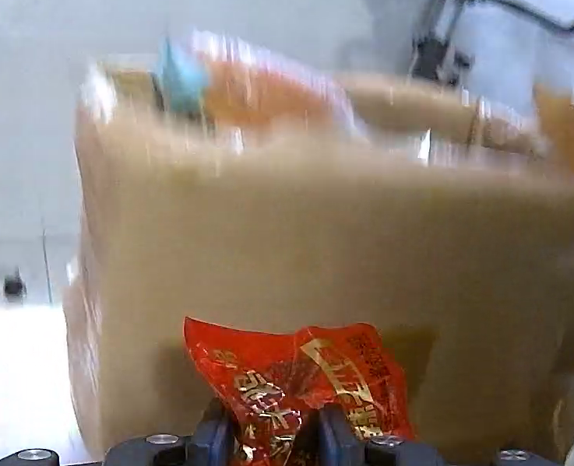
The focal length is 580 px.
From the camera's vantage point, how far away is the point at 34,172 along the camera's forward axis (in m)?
1.52

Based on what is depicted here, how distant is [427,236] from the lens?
19.8 cm

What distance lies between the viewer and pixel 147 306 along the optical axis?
0.575 ft

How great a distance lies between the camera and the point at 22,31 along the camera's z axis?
1.35 m

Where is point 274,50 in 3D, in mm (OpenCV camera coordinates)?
(-35, -536, 1656)

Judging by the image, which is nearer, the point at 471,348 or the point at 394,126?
the point at 471,348

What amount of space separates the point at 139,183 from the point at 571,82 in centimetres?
141.3

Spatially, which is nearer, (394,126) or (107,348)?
(107,348)

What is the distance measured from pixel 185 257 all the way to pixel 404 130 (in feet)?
0.90

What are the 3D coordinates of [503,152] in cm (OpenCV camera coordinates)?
(14.8, -5.7, 37.9)

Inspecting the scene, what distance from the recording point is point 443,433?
0.25 meters

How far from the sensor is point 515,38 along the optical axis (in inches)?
58.60

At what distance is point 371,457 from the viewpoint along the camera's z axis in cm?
10.1

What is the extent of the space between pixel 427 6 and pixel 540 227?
5.763ft

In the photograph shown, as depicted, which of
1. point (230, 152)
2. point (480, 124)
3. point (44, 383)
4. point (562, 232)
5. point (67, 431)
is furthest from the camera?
point (480, 124)

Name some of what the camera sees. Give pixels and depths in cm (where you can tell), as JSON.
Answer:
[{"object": "cardboard box", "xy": [322, 248]}, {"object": "crumpled red snack packet", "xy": [295, 404], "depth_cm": 12.5}]

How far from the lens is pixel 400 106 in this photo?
0.41m
